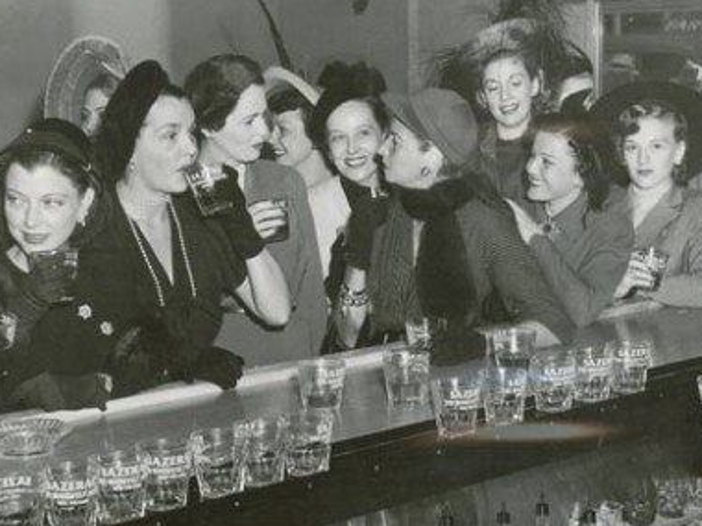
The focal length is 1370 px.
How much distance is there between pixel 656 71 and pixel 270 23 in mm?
1458

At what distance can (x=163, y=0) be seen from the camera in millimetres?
3620

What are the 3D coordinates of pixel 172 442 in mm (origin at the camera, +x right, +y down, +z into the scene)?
(-349, 351, 2717)

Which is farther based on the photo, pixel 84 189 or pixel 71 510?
pixel 84 189

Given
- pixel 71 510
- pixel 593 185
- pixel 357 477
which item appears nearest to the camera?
pixel 71 510

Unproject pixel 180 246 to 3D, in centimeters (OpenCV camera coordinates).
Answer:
(-44, -4, 357)

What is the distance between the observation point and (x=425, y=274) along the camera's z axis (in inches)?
162

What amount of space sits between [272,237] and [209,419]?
758mm

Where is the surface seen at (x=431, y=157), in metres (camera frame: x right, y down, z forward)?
(0.24, -0.32, 4.18)

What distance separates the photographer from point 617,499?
3.91m

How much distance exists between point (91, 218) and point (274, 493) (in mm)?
897

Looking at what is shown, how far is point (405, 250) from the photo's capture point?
4.11 meters

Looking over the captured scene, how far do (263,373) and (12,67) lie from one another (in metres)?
1.00

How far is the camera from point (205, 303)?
3626mm

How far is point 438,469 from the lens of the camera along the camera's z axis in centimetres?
324

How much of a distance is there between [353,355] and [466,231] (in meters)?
0.58

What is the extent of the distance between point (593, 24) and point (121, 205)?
193 cm

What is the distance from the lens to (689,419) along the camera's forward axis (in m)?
3.87

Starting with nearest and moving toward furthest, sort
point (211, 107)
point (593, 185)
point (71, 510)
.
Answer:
point (71, 510), point (211, 107), point (593, 185)

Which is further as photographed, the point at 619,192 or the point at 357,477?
the point at 619,192

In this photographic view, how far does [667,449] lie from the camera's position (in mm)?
4099

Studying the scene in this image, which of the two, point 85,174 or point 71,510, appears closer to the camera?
point 71,510

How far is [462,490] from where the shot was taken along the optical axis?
3.56 meters
